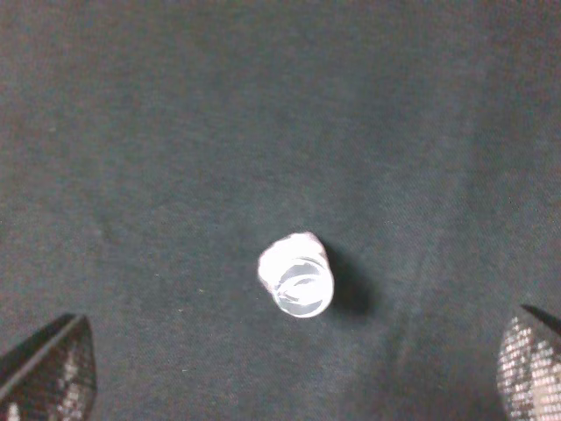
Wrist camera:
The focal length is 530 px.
What depth does the camera see the spot at [536, 66] at, in m?
Roughly 0.361 m from the viewpoint.

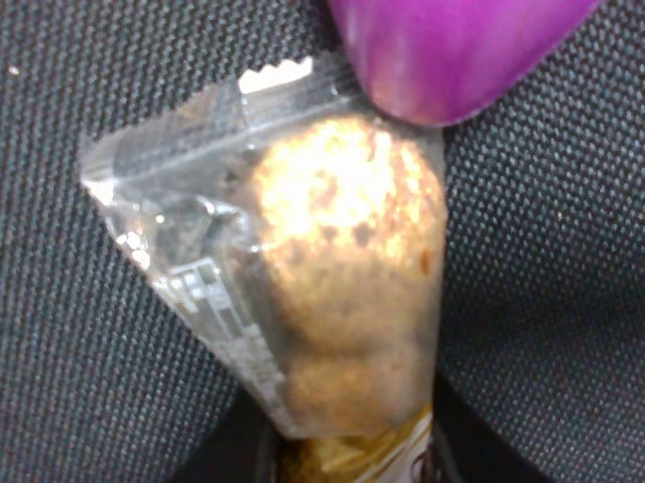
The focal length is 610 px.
What depth does the camera see the spot at [222, 85] at, in m?
Roughly 0.100 m from the viewpoint.

